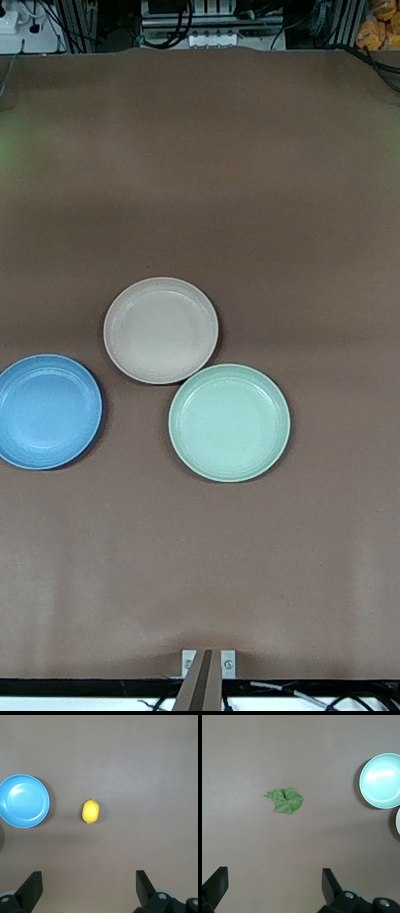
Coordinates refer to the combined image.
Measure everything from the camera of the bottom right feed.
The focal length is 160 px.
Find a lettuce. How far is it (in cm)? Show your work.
Pixel: (285, 800)
Endpoints: (277, 788), (295, 811)
Apparent size = sqrt((295 - 277)^2 + (811 - 788)^2) = 29 px
True size ≈ 11.1 cm
Depth = focal length * true size / apparent size = 160 * 11.1 / 29 = 61.2 cm
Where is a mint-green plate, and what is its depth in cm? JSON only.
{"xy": [387, 780], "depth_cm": 59.6}
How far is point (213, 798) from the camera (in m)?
0.632
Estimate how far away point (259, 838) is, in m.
0.643
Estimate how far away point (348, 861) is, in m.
0.640
